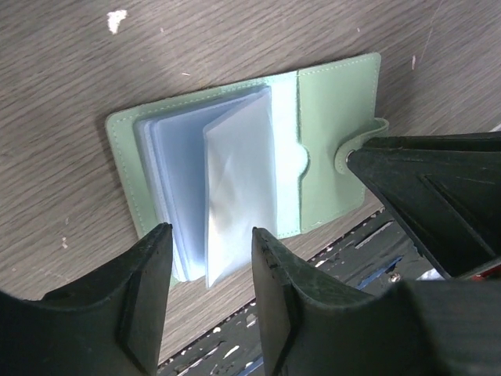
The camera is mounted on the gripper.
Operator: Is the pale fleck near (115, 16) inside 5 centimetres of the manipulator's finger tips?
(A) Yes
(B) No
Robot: (B)
